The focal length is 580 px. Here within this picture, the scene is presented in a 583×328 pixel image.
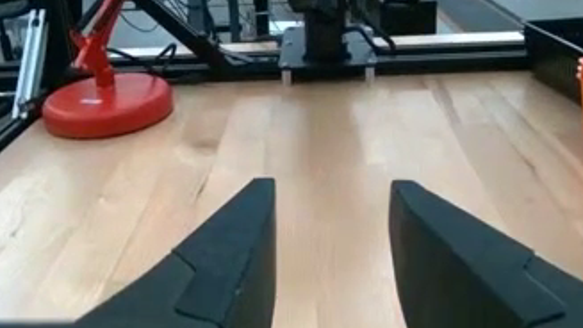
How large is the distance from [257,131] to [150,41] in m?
0.323

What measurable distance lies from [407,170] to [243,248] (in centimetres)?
44.1

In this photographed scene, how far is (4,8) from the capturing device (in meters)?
2.383

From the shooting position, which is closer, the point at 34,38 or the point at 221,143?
the point at 221,143

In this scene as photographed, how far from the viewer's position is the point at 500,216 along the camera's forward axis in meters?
0.435

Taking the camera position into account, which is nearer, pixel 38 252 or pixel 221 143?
pixel 38 252

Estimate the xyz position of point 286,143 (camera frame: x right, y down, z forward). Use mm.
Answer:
(-5, -21, 567)

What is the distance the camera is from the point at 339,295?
365 mm

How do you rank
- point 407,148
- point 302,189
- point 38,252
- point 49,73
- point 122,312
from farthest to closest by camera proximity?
point 49,73 → point 407,148 → point 302,189 → point 38,252 → point 122,312

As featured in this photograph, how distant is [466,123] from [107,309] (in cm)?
56.4

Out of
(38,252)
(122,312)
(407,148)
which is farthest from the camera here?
(407,148)

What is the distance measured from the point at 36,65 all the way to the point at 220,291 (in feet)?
2.309

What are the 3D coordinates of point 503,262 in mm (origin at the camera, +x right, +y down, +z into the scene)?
(27, 13, 75)

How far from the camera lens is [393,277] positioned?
1.242ft

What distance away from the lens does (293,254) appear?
408mm

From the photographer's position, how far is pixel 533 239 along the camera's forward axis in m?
0.406

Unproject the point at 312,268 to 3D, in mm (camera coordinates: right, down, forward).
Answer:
(14, 69, 392)

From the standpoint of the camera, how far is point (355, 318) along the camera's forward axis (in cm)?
34.7

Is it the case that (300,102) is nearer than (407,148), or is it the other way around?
(407,148)

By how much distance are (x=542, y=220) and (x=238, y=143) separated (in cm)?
28.5

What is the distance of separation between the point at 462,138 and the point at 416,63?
205 mm

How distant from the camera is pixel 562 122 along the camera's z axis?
58.0cm

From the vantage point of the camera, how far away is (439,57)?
74.2 centimetres
